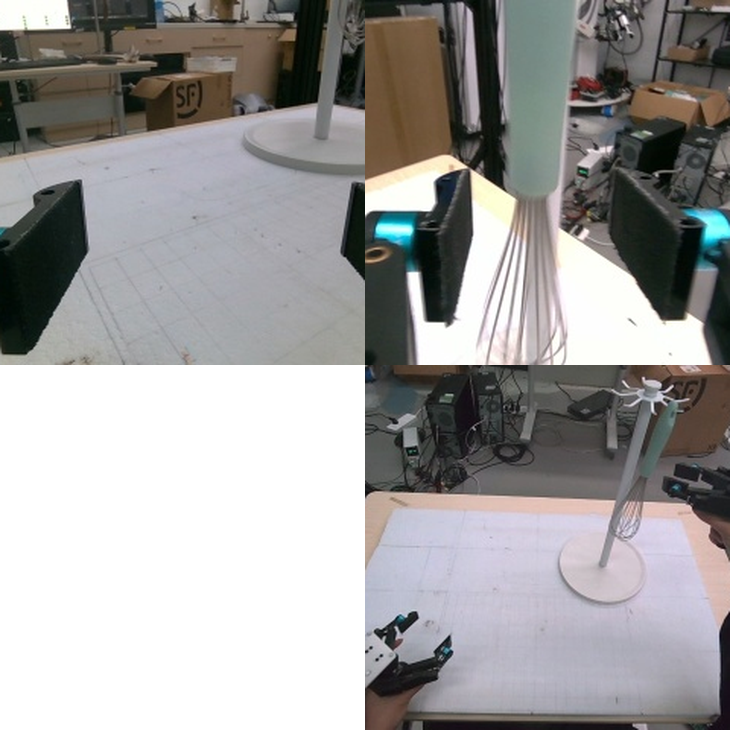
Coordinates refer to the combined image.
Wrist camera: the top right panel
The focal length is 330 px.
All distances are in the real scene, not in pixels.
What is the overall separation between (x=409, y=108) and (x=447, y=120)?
29.4 centimetres

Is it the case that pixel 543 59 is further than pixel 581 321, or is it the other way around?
pixel 581 321

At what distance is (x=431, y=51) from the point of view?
78.83 inches

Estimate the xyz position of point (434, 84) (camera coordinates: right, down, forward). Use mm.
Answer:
(-746, -647, 2101)

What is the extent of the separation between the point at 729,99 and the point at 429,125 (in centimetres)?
231.0

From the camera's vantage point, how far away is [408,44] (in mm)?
1891

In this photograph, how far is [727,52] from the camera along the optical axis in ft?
8.694

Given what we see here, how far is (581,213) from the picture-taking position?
5.972ft

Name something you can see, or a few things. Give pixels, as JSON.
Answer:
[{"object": "handle", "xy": [536, 98]}]

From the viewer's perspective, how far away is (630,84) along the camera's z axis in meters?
3.412

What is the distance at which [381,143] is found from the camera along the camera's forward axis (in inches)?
78.82

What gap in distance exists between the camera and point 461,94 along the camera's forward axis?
147.2 centimetres

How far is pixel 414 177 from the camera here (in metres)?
0.771

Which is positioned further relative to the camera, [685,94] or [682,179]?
[685,94]

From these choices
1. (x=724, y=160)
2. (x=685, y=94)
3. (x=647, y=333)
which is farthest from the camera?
(x=685, y=94)

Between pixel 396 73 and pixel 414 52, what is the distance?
172mm

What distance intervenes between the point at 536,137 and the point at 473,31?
156.5cm

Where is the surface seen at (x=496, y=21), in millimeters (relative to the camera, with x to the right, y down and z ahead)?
(-226, -707, 1434)
